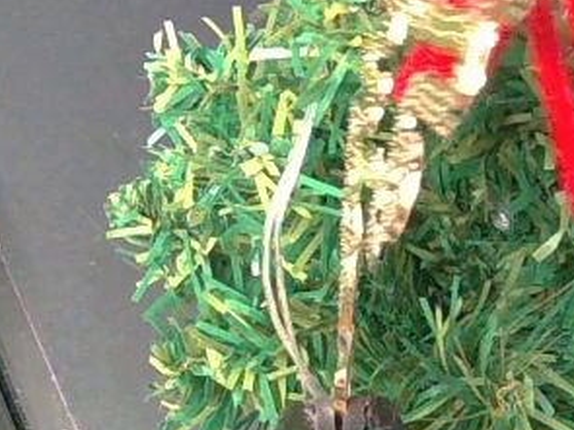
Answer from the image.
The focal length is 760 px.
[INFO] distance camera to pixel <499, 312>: 13.2 cm
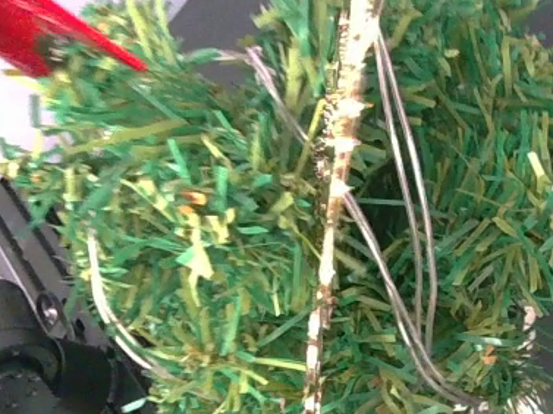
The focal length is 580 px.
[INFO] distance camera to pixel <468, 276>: 13.2 cm
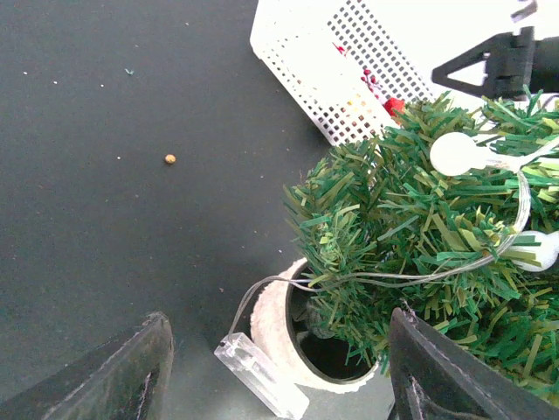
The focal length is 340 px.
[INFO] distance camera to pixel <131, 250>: 26.4 cm
